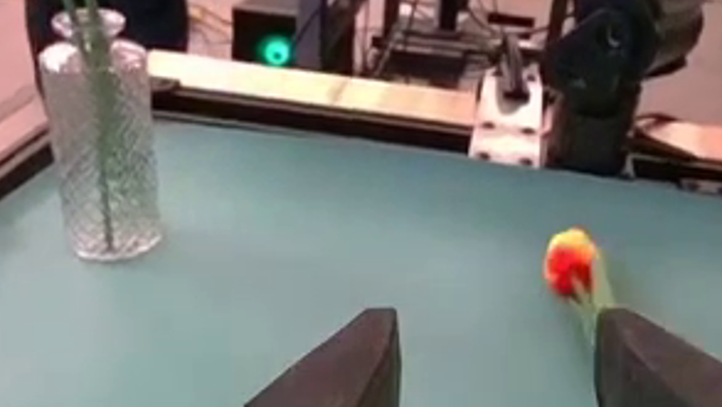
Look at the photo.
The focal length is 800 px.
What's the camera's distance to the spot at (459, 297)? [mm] 442 mm
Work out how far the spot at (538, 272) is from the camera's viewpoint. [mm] 460 mm
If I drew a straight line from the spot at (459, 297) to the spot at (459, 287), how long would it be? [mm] 8 mm
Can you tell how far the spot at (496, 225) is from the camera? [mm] 503 mm
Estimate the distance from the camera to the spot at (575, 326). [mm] 421 mm
